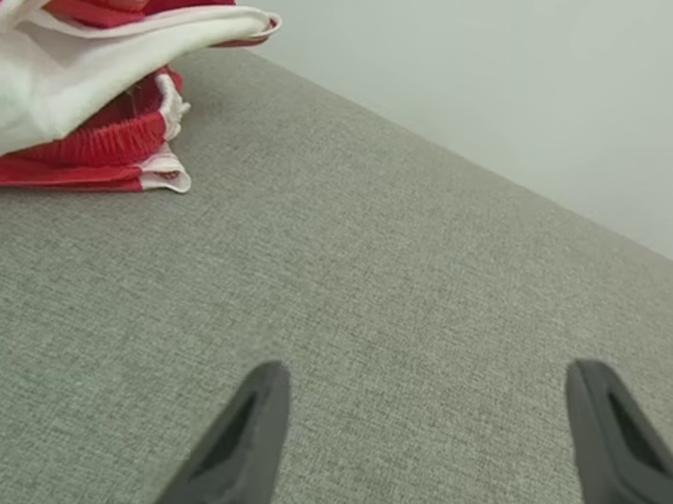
What's the depth of the point at (599, 253) in this frame? Roughly is fine. 16 in
What's the depth of the point at (109, 120) in this frame? Roughly is fine. 11 in
What's the depth of the point at (115, 63) in this frame? Roughly is fine. 10 in
What's the depth of the point at (239, 359) in this frame? Roughly is fine. 9 in
What's the depth of the point at (75, 17) in this frame? Roughly is fine. 10 in
